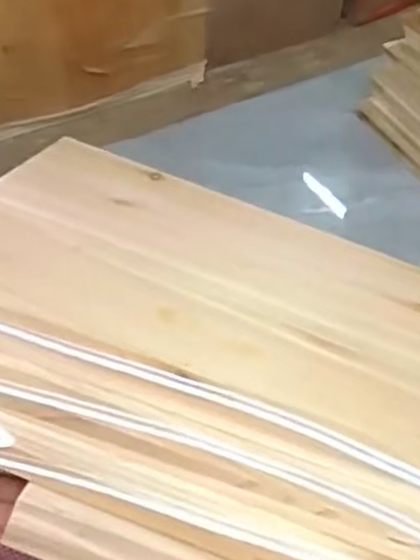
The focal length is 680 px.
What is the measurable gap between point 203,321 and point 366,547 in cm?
16.3

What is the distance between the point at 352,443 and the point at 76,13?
1.469 feet

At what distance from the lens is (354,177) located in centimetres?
64.5

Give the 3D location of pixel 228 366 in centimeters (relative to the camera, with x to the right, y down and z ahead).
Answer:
(1.2, 5.2, 40.5)

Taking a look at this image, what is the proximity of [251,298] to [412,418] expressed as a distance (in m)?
0.13

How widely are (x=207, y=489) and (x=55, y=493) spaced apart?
8.4cm

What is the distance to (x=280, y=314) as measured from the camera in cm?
44.6

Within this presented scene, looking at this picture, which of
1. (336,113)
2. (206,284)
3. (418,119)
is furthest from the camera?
(336,113)

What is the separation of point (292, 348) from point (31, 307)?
0.16 meters

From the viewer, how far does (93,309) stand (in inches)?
17.17

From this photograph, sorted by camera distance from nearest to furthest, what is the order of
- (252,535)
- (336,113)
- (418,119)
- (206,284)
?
(252,535)
(206,284)
(418,119)
(336,113)

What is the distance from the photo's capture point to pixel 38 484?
38.3cm

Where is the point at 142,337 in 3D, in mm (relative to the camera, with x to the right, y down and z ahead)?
(-41, 35, 419)

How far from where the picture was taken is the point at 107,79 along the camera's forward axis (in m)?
0.68

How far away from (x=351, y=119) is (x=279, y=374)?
0.38 m

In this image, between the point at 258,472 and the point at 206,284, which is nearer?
the point at 258,472

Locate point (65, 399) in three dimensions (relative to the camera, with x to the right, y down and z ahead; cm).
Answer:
(-8.3, 6.9, 39.6)

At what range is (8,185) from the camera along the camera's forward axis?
20.50 inches

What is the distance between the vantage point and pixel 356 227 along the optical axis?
621 millimetres

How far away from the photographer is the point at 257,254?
1.610 ft

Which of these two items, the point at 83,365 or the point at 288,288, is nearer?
the point at 83,365

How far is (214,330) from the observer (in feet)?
1.41

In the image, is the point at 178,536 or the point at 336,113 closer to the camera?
the point at 178,536
